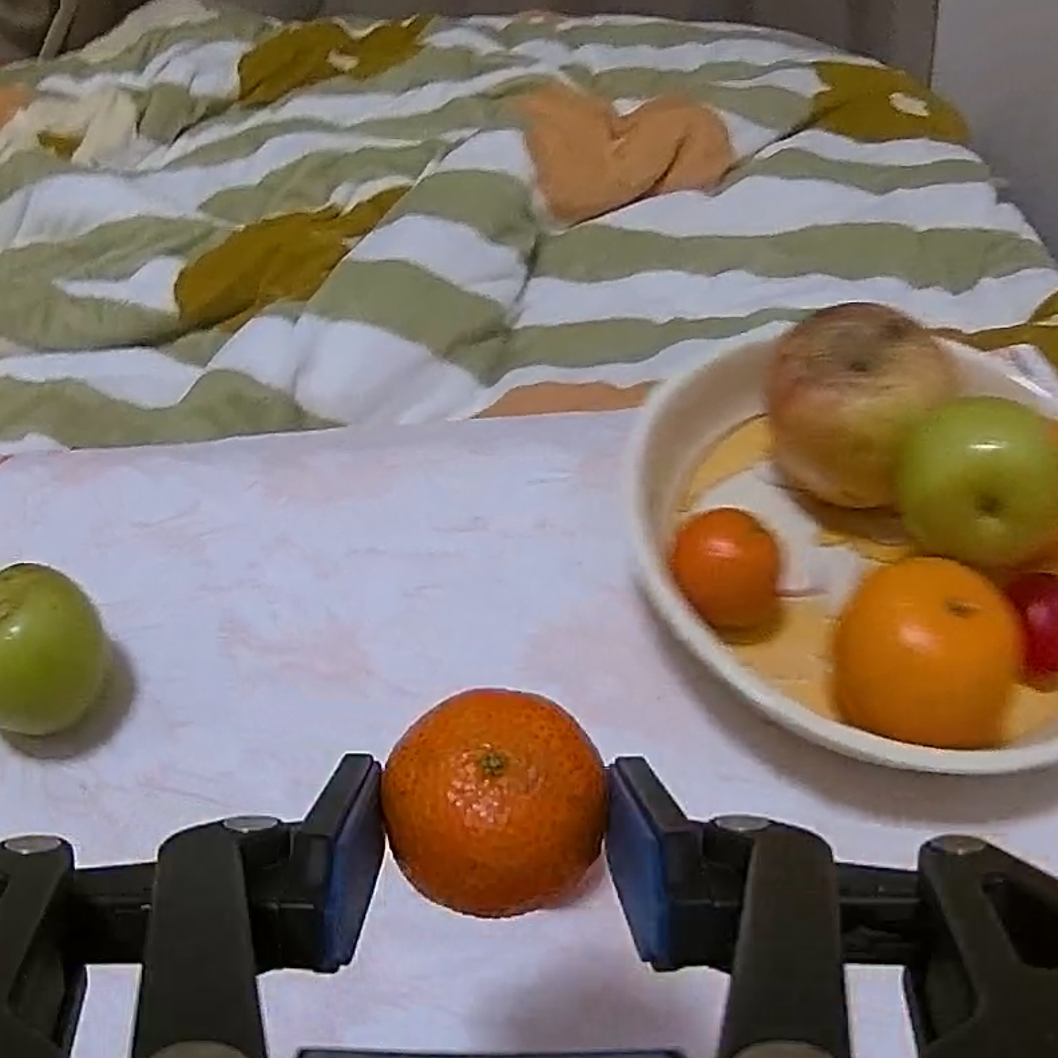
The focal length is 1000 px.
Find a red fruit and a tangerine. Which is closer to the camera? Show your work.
Red fruit: at (1042, 605), depth ~ 28.4 cm
Tangerine: at (491, 785), depth ~ 12.6 cm
Comparison: 12.6 < 28.4
Closer to the camera: tangerine
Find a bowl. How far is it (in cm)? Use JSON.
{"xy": [700, 405], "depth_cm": 35.6}
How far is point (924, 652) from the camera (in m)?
0.25
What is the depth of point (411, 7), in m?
1.30
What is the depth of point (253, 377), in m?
0.62
